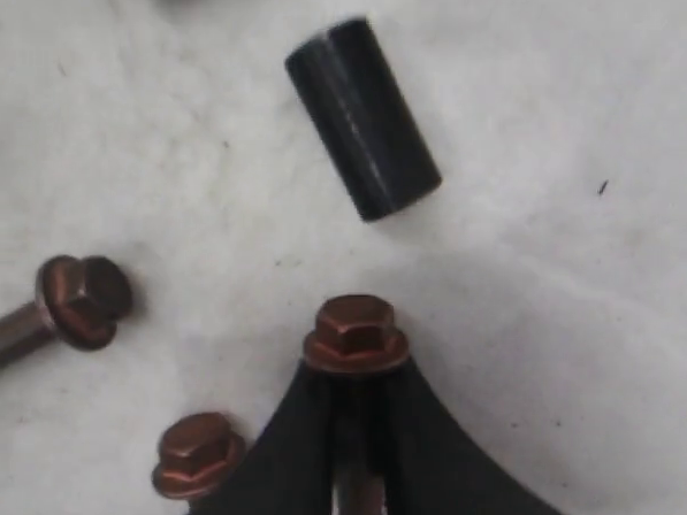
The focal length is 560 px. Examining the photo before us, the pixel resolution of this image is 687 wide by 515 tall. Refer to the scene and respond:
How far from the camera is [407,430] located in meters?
0.088

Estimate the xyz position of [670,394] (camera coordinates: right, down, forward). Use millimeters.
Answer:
(80, 34, 140)

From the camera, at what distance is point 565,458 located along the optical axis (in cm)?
14.6

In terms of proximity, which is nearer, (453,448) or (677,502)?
(453,448)

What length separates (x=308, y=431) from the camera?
0.087m

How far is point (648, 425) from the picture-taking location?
0.465 ft

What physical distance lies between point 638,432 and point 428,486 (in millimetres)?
93

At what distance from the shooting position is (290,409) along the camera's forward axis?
0.094 meters

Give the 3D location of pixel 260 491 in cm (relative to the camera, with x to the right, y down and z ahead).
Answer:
(-1.0, 2.9, 7.3)

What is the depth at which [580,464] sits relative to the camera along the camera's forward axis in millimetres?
145

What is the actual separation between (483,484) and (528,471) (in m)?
0.083

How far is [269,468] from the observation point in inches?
3.09

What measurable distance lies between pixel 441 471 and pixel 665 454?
0.311ft

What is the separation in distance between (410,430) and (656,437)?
0.289 ft

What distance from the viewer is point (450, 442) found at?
0.085 metres
